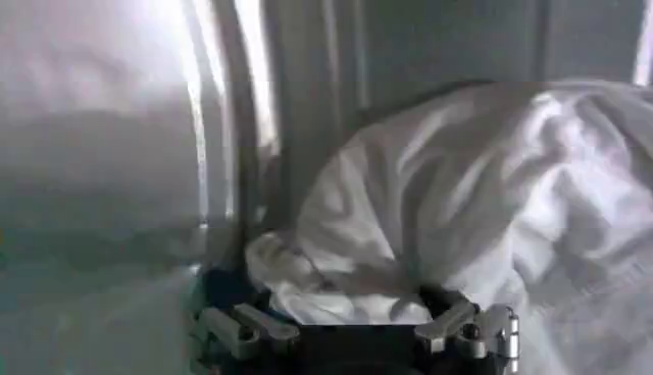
The surface at (568, 47) sits 11 inches from the camera.
The image puts the surface at (611, 45) at a depth of 11 inches.
From the lens, the surface at (631, 52) is about 11 inches away.
Looking through the camera, the surface at (624, 60) is about 11 inches away.
